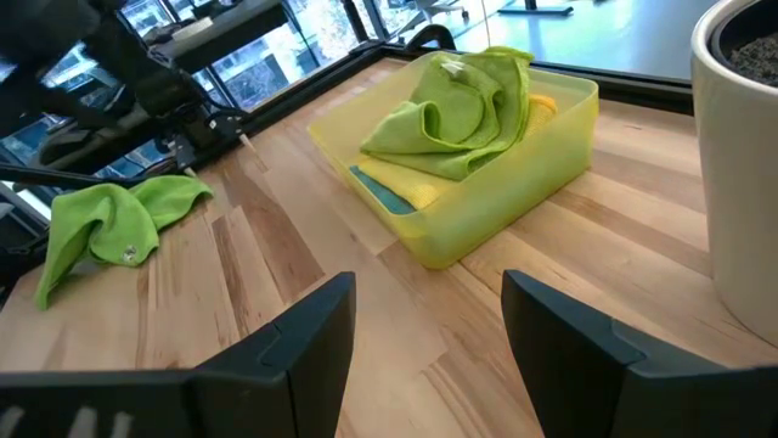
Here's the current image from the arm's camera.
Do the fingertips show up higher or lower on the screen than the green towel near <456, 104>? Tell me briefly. In the photo, the fingertips appear lower than the green towel near <456, 104>.
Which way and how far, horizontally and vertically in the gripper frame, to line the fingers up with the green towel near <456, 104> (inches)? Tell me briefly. Move 1.8 inches to the right and 1.1 inches up.
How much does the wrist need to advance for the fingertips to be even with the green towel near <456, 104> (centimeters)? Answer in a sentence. The fingertips would draw even with the green towel near <456, 104> after a forward move of 28.6 centimeters.
